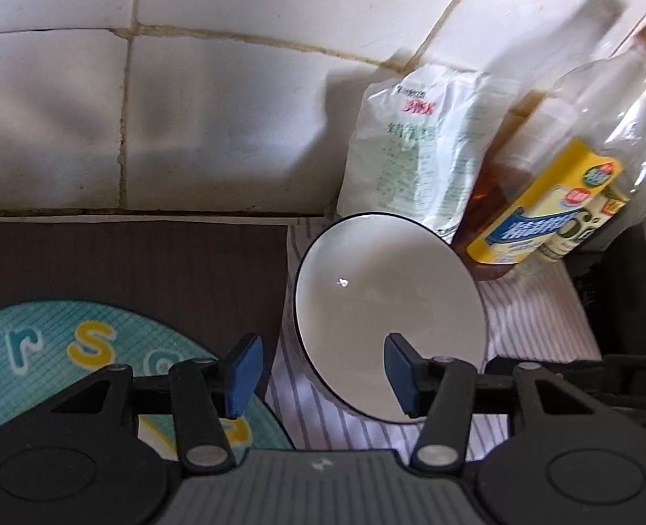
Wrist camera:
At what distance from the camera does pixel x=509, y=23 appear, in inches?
Somewhere near 7.1 in.
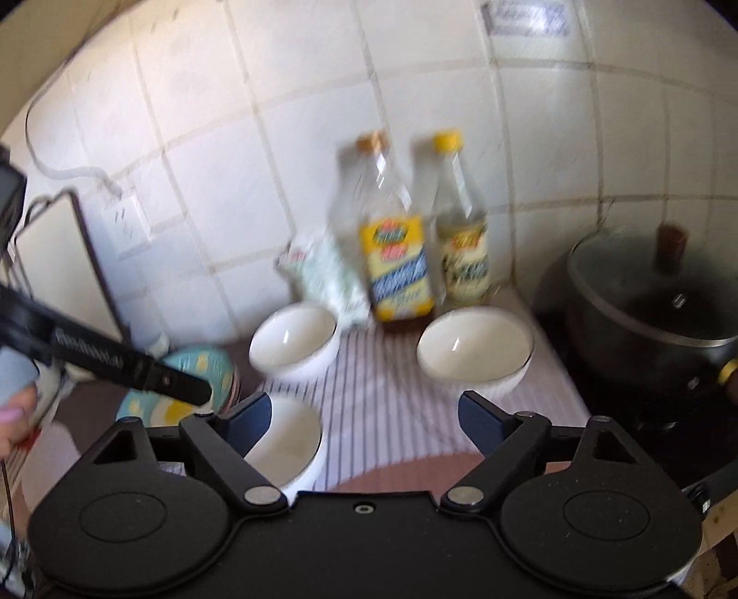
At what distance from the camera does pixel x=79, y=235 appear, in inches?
Somewhere near 16.6 in.
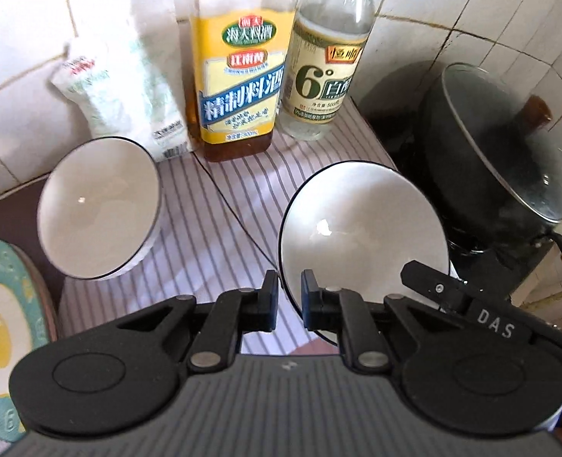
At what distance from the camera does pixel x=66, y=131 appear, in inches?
Somewhere near 9.0 in.
